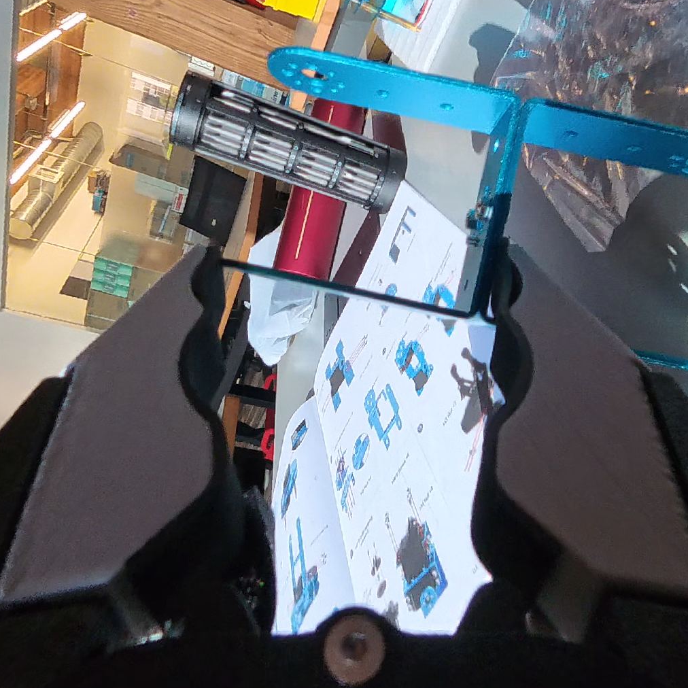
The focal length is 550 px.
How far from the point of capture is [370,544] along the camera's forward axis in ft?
1.06

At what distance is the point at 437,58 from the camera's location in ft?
1.38

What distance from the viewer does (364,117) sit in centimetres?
58.9

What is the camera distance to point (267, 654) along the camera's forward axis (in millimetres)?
54

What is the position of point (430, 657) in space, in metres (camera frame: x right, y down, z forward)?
(0.008, 0.029, 0.054)

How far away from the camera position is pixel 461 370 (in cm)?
27.8

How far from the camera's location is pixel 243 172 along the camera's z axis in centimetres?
425.0

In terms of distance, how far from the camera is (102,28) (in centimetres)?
381.5

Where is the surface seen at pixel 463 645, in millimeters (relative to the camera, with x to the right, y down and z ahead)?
(12, 28, 54)

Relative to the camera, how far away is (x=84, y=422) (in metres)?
0.08

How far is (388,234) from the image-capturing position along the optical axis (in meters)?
0.43
